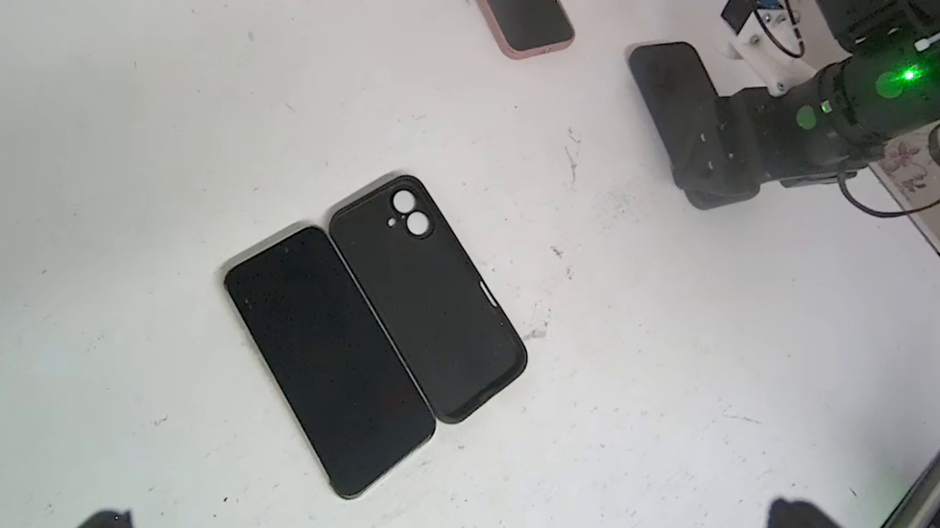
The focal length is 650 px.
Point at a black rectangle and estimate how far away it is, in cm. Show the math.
Location: (310, 320)
Endpoints: (272, 247), (390, 466)
Size in the image = sqrt((390 - 272)^2 + (466 - 247)^2) = 249 px
Actual size ≈ 14.4 cm
Distance = focal length * actual size / size in the image = 650 * 14.4 / 249 = 37.6 cm
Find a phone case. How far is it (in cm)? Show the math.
Location: (451, 332)
Endpoints: (364, 195), (490, 397)
Size in the image = sqrt((490 - 364)^2 + (397 - 195)^2) = 238 px
Actual size ≈ 15.1 cm
Distance = focal length * actual size / size in the image = 650 * 15.1 / 238 = 41.2 cm
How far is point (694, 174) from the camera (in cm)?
51.4
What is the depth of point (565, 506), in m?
0.40
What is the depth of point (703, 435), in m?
0.45
